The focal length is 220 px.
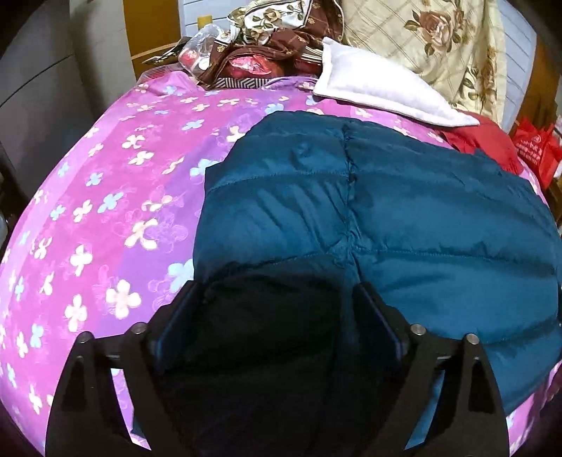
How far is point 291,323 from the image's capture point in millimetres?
91

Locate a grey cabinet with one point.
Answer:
(35,88)

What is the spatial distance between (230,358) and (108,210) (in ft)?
0.827

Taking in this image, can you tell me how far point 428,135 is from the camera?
359 millimetres

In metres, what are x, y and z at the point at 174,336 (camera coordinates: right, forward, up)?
(-0.042, 0.072, -0.043)

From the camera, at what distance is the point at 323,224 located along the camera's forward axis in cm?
11.3

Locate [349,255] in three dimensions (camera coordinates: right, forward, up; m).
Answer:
(0.037, 0.109, -0.013)

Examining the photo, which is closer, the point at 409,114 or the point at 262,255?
the point at 262,255

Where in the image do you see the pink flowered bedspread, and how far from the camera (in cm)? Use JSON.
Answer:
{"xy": [105, 211], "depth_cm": 21.4}

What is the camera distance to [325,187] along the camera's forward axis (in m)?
0.123

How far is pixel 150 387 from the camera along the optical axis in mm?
39

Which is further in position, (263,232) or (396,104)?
(396,104)

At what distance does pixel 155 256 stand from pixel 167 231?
0.098 feet

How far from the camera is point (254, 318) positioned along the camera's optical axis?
0.092m

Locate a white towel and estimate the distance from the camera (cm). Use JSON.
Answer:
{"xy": [379, 95], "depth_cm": 37.3}

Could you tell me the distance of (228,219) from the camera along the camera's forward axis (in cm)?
11.4

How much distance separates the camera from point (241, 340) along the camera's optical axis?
86mm

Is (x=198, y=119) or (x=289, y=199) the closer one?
(x=289, y=199)

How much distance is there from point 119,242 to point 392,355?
251mm

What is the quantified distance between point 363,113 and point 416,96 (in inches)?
6.60
